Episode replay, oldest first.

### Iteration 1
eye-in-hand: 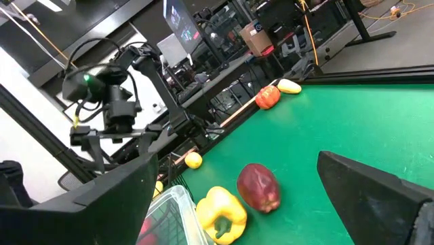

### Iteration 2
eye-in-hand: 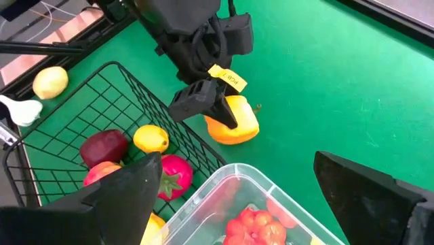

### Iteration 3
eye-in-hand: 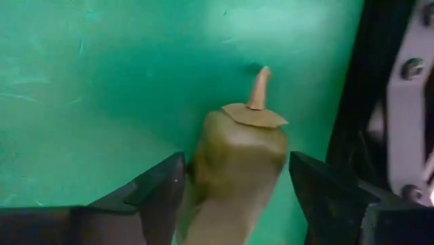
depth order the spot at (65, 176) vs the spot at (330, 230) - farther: spot at (65, 176)
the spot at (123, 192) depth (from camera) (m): 0.07
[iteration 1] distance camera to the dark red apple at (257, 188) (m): 0.33
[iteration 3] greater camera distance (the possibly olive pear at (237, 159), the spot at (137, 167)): spot at (137, 167)
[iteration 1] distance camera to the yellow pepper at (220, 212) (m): 0.32
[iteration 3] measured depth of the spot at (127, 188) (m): 0.07
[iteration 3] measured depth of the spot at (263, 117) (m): 0.10
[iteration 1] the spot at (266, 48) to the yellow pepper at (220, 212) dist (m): 2.09
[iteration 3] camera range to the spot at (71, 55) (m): 0.09
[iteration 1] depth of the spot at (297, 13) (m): 2.10
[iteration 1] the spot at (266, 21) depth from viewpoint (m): 2.07
